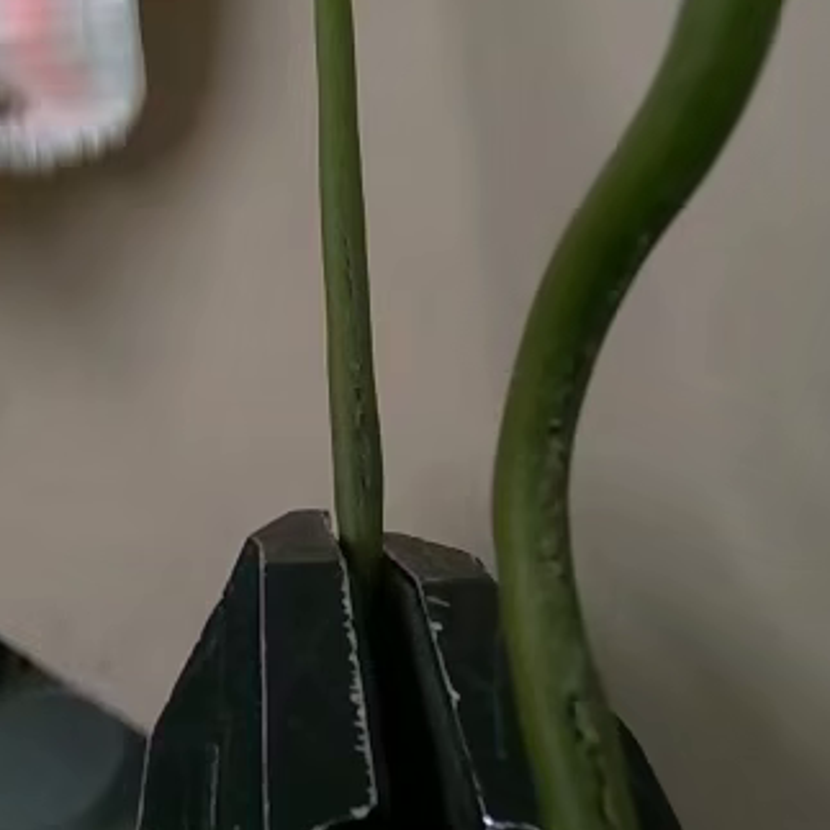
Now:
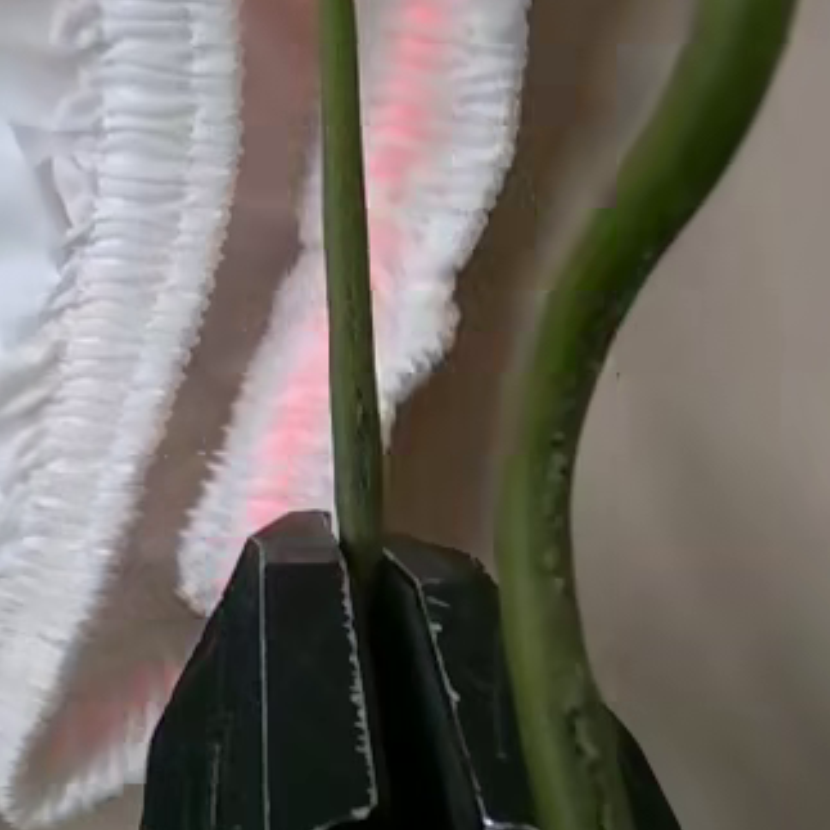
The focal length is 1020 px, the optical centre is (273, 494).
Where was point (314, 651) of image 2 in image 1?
on the gripper
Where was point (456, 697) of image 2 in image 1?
on the gripper
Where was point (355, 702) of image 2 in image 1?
on the gripper
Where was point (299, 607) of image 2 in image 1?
on the gripper
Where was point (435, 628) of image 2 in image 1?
on the gripper
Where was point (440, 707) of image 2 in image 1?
on the gripper
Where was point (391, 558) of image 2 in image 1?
on the gripper
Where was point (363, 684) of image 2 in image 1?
on the gripper
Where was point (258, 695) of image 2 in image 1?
on the gripper
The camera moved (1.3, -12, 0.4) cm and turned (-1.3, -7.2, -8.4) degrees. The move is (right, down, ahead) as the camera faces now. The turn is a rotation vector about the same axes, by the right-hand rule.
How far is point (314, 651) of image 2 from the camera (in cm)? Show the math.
Same point in image 1: it moves with the camera, so can't triangulate
Estimated depth ≈ 6.7 cm
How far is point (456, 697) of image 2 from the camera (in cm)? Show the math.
Same point in image 1: it moves with the camera, so can't triangulate
Estimated depth ≈ 6.3 cm
